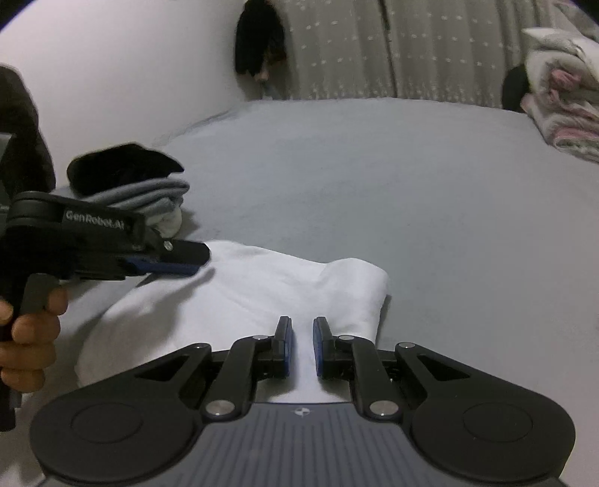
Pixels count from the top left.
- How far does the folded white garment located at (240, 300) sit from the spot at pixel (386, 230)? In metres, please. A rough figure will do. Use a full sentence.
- Measured in 3D, the distance from the spot at pixel (386, 230) to the folded white garment located at (240, 300) is 0.14m.
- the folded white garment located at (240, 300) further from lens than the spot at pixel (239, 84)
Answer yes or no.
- no
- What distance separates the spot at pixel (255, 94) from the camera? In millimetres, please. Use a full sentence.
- From the lens, the spot at pixel (255, 94) is about 2358mm away.
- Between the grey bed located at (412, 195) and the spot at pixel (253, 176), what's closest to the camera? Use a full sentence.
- The nearer to the camera, of the grey bed located at (412, 195) and the spot at pixel (253, 176), is the grey bed located at (412, 195).
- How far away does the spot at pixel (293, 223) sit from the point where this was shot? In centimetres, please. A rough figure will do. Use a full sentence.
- Measured from the camera, the spot at pixel (293, 223) is 27cm away.
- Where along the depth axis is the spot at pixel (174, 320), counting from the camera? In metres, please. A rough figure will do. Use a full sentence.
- The spot at pixel (174, 320) sits 0.15m from the camera.
